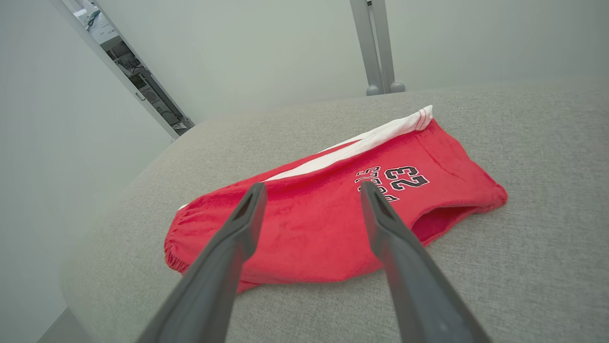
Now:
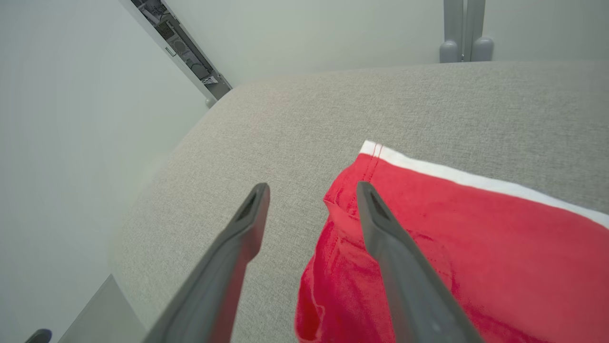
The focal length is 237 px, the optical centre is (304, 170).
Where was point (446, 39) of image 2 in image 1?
[370, 84]
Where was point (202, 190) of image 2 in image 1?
[158, 203]
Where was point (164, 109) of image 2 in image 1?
[129, 148]
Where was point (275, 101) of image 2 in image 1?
[229, 130]
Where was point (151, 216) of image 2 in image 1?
[107, 233]
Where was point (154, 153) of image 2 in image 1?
[116, 190]
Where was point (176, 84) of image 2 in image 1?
[143, 125]
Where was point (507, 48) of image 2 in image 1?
[415, 89]
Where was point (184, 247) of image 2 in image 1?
[137, 250]
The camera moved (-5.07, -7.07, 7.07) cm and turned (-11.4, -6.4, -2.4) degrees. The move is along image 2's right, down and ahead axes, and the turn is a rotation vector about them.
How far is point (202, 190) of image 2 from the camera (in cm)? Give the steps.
In image 1: (158, 203)
Lens distortion: small
With the camera's turn undone = (158, 203) rotated by (11.4, 6.4, 2.4) degrees = (193, 150)
Disparity in y = 150 - 190 = -40 px
Pixels from centre = 150 - 170 = -20 px
Depth = (focal length * move down - pixels from centre * move ahead) / disparity = (237 * (-7.07) - (-20) * 7.07) / (-40) = (-1675.59 - (-141.4)) / (-40) = -1534.19 / (-40) = 38.4 cm
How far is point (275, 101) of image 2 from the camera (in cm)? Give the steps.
In image 1: (229, 130)
Lens distortion: small
With the camera's turn undone = (229, 130) rotated by (11.4, 6.4, 2.4) degrees = (257, 78)
Disparity in y = 78 - 101 = -23 px
Pixels from centre = 78 - 170 = -92 px
Depth = (focal length * move down - pixels from centre * move ahead) / disparity = (237 * (-7.07) - (-92) * 7.07) / (-23) = (-1675.59 - (-650.44)) / (-23) = -1025.15 / (-23) = 44.6 cm
